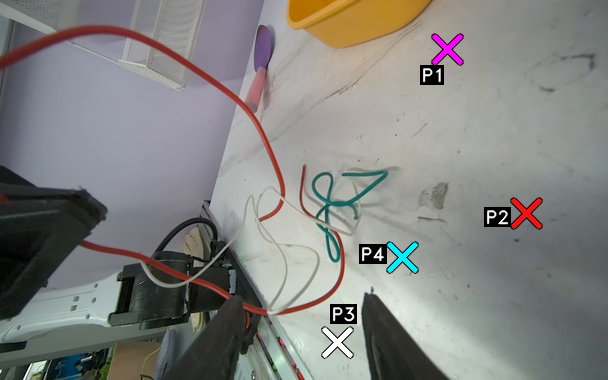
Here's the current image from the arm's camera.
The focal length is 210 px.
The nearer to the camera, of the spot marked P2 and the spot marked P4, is the spot marked P2.
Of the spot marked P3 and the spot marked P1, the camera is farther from the spot marked P3.
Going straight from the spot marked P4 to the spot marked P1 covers 15.2 centimeters.
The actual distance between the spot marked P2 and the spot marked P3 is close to 16.5 centimeters.
